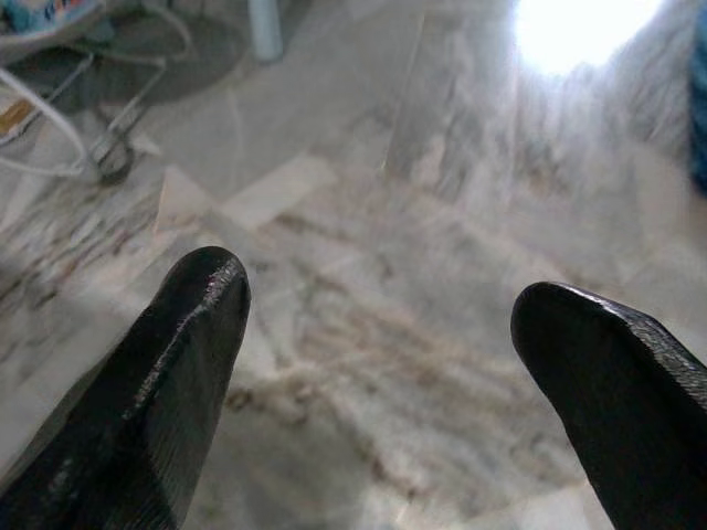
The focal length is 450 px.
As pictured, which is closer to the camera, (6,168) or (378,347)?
(378,347)

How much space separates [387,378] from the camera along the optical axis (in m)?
0.791

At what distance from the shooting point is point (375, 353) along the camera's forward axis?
810 millimetres

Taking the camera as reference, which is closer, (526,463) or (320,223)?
(526,463)

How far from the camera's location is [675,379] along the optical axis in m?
0.063

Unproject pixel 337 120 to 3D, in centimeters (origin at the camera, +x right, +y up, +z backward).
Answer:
(-4.8, 34.3, -107.4)

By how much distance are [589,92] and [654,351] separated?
52.83 inches

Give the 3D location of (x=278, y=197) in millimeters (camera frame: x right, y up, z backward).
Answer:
(-166, 143, -955)

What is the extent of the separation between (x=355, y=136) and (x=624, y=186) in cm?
63.6

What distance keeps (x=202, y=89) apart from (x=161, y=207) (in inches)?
13.72

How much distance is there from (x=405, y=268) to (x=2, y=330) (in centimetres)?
75.5

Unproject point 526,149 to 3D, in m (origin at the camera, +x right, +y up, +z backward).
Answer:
(0.403, 0.274, -1.069)

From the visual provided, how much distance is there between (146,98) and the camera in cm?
106.6

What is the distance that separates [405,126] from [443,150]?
111 millimetres

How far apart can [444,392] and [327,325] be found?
0.788ft

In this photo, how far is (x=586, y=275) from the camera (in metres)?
0.917

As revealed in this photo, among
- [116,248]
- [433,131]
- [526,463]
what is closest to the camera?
[526,463]

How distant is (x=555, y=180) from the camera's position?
102.9cm

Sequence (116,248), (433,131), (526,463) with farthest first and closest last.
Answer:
1. (433,131)
2. (116,248)
3. (526,463)

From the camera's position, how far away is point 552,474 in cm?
73.6

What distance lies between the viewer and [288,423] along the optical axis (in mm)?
747

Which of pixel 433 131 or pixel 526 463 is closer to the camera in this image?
pixel 526 463

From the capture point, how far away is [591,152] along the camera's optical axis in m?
1.079
